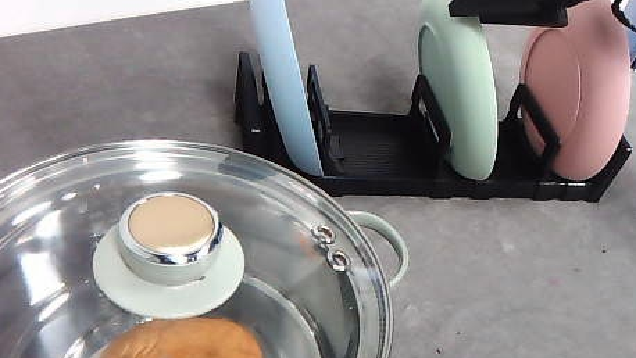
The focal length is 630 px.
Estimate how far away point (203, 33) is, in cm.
76.4
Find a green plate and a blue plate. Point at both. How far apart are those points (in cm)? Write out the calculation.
Green plate: pixel (454, 56), depth ≈ 55.1 cm
Blue plate: pixel (272, 33), depth ≈ 48.4 cm
Offset in the image plane ≈ 14.4 cm
Depth offset = 55.1 − 48.4 = 6.7 cm
Distance = √(offset in the image plane² + depth offset²) = √(14.4² + 6.7²) = 15.9 cm
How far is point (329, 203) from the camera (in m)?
0.425
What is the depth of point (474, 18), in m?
0.545
